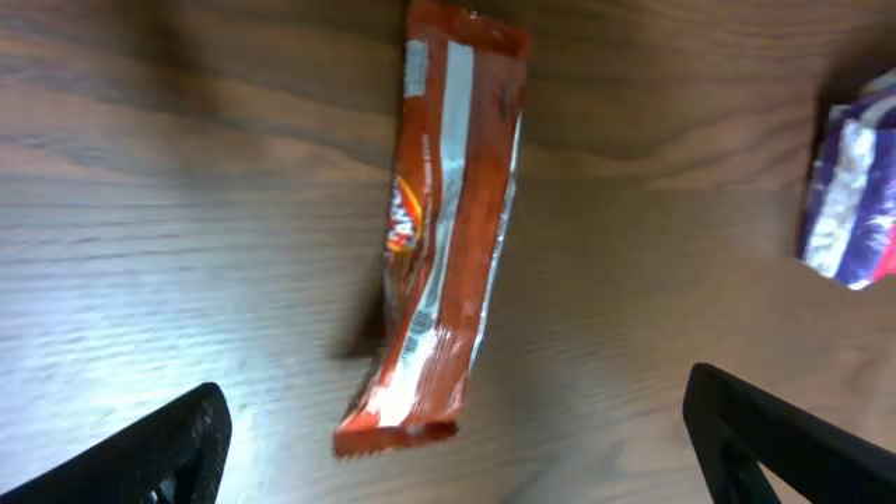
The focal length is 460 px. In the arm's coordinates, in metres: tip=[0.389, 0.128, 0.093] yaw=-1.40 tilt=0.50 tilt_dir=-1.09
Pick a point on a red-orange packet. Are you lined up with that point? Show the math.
Red-orange packet: at (465, 51)
Where the gripper would land: (326, 274)
Offset right in the image ≈ 0.050 m
Offset up in the image ≈ 0.084 m
Image right, in the arm's axes = (cos(yaw), sin(yaw)) = (cos(-1.40), sin(-1.40)) = (0.170, -0.985)
Image up, in the arm's axes = (-sin(yaw), cos(yaw)) = (0.985, 0.170)
Move = offset right × image right + offset up × image up = 0.050 × (0.170, -0.985) + 0.084 × (0.985, 0.170) = (0.091, -0.035) m
Target = tip + move = (0.389, 0.128) + (0.091, -0.035) = (0.480, 0.093) m
Length of the move = √(0.091² + (-0.035)²) = 0.097 m
Lined up (within 0.02 m)? 0.097 ≥ 0.02, so no
